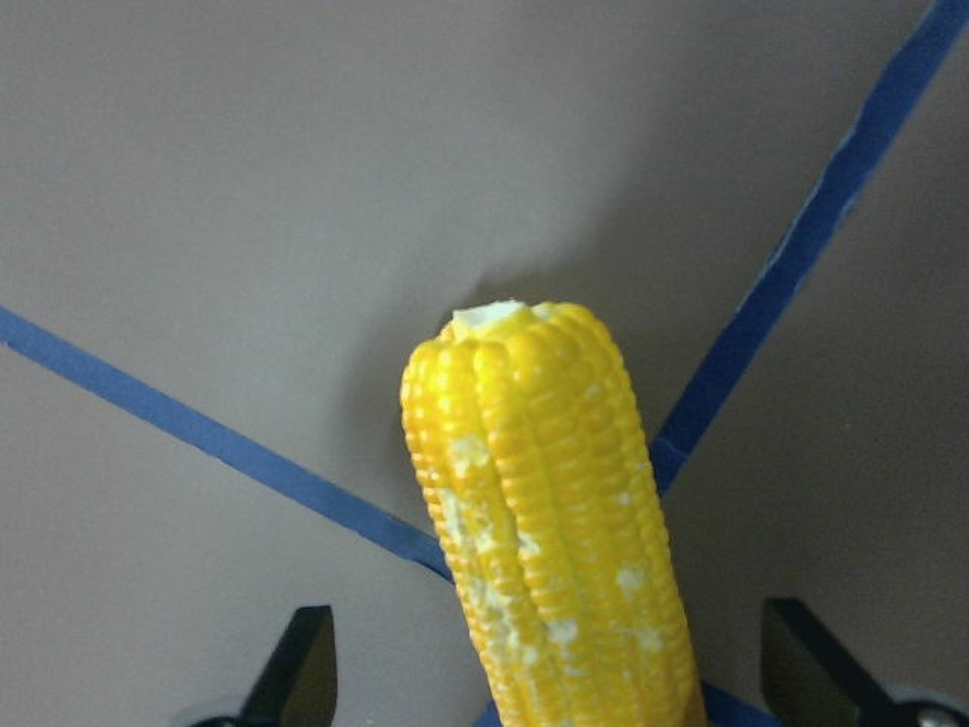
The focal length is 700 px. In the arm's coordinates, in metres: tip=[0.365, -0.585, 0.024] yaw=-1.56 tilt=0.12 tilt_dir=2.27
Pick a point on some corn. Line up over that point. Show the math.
Corn: at (526, 443)
Going straight down, the gripper lands at: (543, 618)
Offset right in the picture ≈ -0.002 m
Offset up in the picture ≈ 0.049 m
Picture right, in the arm's axes = (cos(yaw), sin(yaw)) = (cos(-1.56), sin(-1.56)) = (0.011, -1.000)
Picture up, in the arm's axes = (-sin(yaw), cos(yaw)) = (1.000, 0.011)
Move = offset right × picture right + offset up × picture up = -0.002 × (0.011, -1.000) + 0.049 × (1.000, 0.011) = (0.049, 0.003) m
New position = tip + move = (0.365, -0.585) + (0.049, 0.003) = (0.414, -0.582) m
Length of the move = √(0.049² + 0.003²) = 0.049 m
Already lined up (within 0.02 m)? 0.049 ≥ 0.02, so no
